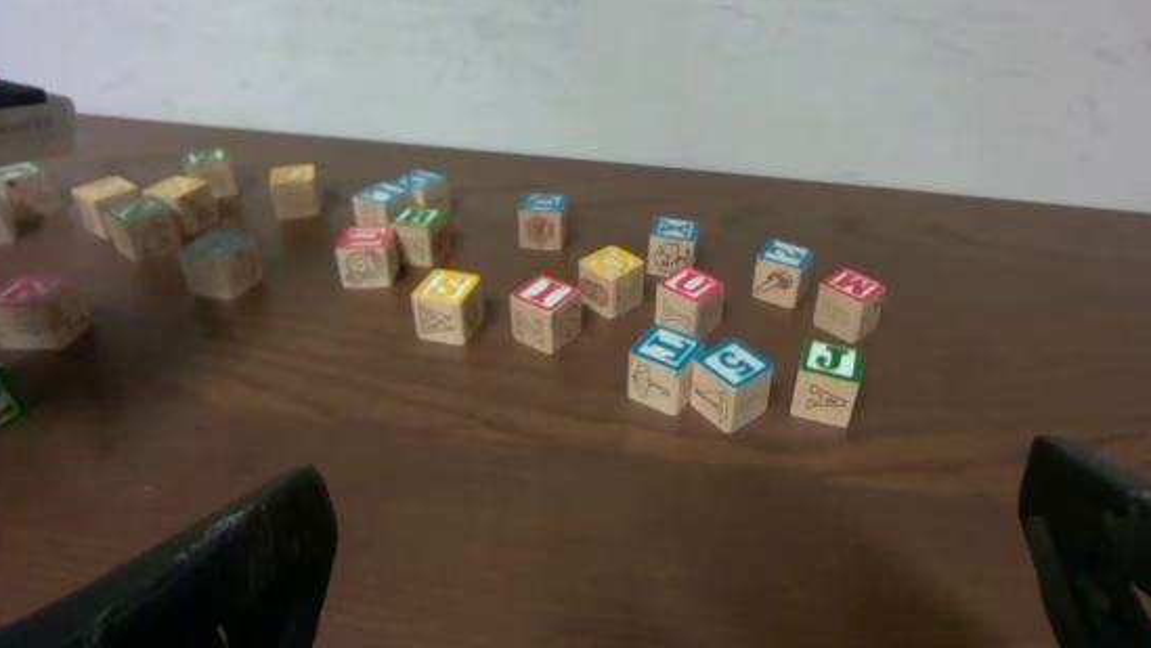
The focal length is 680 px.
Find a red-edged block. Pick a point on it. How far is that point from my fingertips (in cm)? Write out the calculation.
Where the fingertips would meet: at (656, 517), depth ≈ 9.5 cm
Red-edged block: at (690, 294), depth ≈ 39.1 cm
Forward = object depth − fingertip depth = 39.1 − 9.5 = 29.6 cm
Right of the fingertips ≈ 1.9 cm
Down from the fingertips ≈ -1.9 cm
Distance = √(forward² + right² + down²) = √(29.6² + 1.9² + (-1.9)²) = 29.7 cm
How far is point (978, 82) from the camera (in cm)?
55.7
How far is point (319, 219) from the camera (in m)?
0.512
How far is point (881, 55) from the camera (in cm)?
55.6
